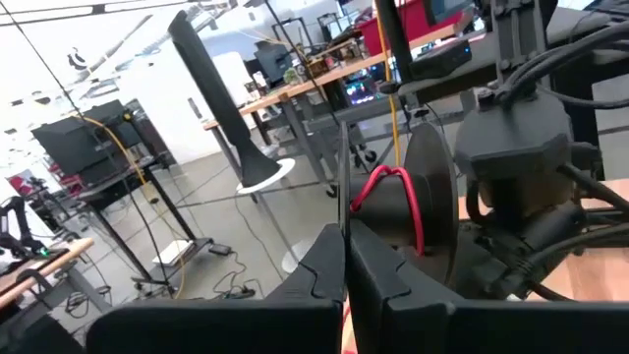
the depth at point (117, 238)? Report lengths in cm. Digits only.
243.7

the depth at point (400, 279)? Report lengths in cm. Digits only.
6.5

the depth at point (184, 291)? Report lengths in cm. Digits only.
243.8

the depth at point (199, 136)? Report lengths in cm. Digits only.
573.2

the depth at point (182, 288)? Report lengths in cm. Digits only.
249.0

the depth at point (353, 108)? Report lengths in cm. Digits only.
237.3

